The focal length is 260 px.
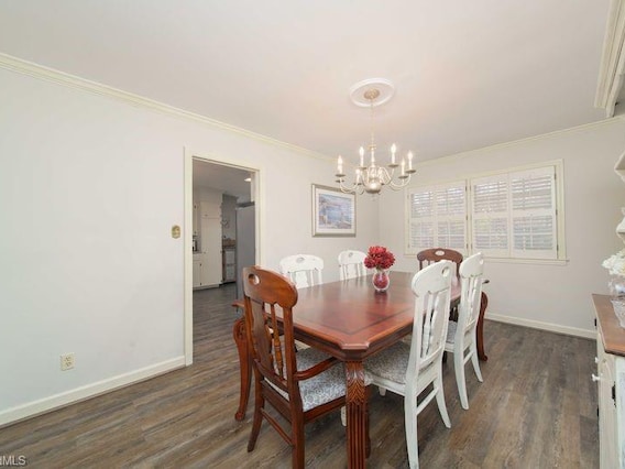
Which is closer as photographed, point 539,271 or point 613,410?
point 613,410

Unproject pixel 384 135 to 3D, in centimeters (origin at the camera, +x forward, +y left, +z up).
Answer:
(302, -85, 115)

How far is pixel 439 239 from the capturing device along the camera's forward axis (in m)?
3.96

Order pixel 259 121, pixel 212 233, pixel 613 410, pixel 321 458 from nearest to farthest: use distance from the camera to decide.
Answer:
pixel 613 410
pixel 321 458
pixel 259 121
pixel 212 233

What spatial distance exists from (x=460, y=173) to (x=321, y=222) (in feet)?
7.03

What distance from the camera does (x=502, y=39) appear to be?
1.56m

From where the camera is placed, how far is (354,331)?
3.97ft

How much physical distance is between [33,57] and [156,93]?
0.70 m

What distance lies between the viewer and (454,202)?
379 cm

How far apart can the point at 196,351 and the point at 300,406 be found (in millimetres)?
1975

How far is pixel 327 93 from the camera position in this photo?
2114mm

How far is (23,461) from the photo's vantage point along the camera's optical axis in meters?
1.39

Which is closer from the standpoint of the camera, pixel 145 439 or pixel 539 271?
pixel 145 439

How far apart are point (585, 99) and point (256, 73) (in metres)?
2.83

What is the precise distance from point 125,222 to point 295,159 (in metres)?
2.05

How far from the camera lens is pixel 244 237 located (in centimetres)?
415

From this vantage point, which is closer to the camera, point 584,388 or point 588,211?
point 584,388

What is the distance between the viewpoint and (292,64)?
1.78m

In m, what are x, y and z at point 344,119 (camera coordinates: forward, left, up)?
(2.59, -0.33, 1.16)

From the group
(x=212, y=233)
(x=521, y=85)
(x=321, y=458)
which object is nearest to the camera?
(x=321, y=458)

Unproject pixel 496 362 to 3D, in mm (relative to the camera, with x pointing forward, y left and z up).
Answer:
(2353, -1692, -1176)

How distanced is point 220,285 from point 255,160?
418 cm

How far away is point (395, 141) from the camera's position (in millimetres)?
3188
